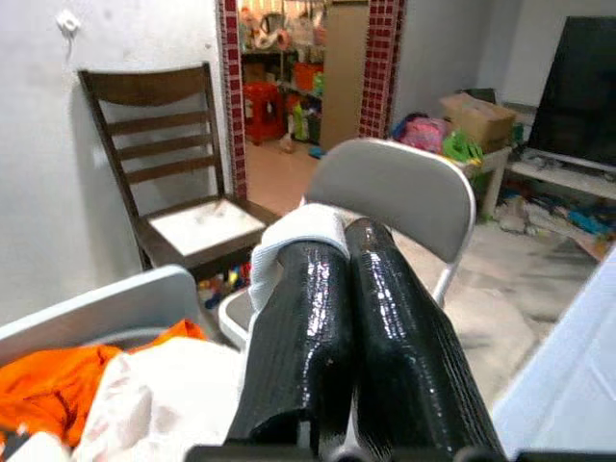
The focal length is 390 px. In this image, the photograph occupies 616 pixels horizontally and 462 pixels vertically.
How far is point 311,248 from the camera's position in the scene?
0.078 m

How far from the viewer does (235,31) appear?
128.8cm

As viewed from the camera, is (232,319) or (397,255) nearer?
(397,255)

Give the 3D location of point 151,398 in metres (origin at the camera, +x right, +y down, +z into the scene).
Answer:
(-0.186, 0.199, 0.457)

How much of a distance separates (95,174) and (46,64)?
1.063ft

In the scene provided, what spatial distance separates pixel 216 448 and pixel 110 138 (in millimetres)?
1276

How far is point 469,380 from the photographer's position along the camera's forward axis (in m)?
0.062

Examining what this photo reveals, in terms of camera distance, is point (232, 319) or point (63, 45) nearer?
point (232, 319)

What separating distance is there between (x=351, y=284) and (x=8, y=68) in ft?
4.190

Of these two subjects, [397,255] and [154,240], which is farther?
[154,240]

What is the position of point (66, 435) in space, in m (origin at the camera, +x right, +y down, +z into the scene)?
(-0.305, 0.259, 0.487)

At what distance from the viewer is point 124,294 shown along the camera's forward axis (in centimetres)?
60.0

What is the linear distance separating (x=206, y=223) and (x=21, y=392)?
749mm

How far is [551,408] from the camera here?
0.307m

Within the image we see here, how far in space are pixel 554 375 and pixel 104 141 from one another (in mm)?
1215

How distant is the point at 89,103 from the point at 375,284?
1.290m

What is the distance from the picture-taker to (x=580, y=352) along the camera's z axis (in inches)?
14.16

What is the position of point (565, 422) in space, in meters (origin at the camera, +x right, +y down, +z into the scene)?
(0.198, 0.147, 0.297)

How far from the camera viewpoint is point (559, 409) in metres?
0.307

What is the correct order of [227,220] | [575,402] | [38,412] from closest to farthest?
[575,402]
[38,412]
[227,220]

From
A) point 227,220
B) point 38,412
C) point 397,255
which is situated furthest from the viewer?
point 227,220

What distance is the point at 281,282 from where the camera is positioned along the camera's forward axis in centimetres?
7.3

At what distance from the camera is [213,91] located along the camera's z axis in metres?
1.309
